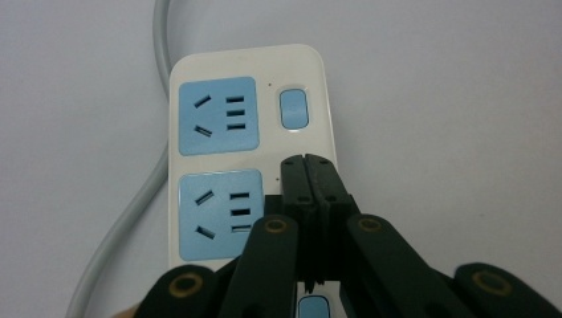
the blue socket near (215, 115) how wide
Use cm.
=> 3.3
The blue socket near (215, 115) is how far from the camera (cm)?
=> 12.4
